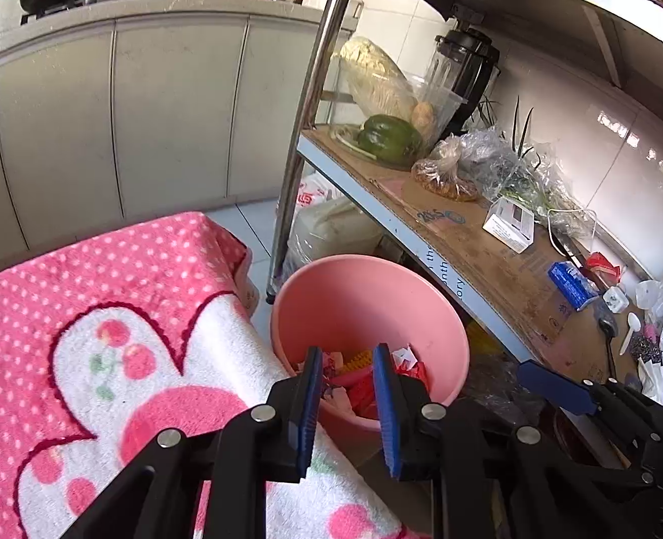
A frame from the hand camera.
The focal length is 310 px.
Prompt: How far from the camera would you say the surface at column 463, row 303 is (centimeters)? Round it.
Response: Around 36 cm.

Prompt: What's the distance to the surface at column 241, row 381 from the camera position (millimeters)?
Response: The depth is 210 mm.

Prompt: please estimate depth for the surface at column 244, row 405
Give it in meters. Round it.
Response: 0.20 m, roughly.

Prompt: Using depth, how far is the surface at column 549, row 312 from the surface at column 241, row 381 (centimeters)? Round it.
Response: That's roughly 34 cm.

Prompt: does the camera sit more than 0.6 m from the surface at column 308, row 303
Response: no

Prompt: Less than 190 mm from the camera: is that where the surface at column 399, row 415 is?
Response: yes

